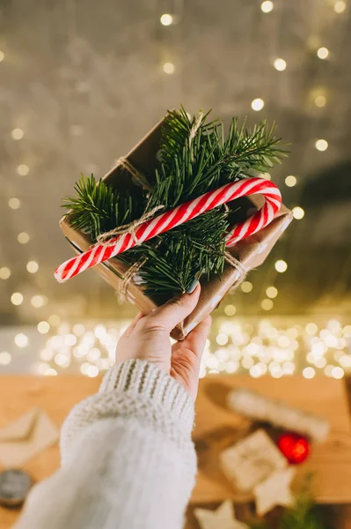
Operator: Estimate the physical length of the knit ribbed cuff located at (135, 404) from the picture.
Robot: 8.5 cm.
Operator: Where along the depth axis is the candy cane, counting from the camera?
Robot: 40.9 cm.
Operator: Quick check: the candy cane wider than 2 cm?
Robot: Yes.
Operator: What is the length of the candy cane at its widest or tallest, whichever is longer?
Robot: 18.0 cm.
Operator: How far are the knit ribbed cuff located at (135, 404) and the candy cane located at (179, 219) from each other?
Robot: 13.7 cm.
Operator: From where this photo was taken, how far away is the knit ribbed cuff located at (135, 404)?
Robot: 37.1 cm.
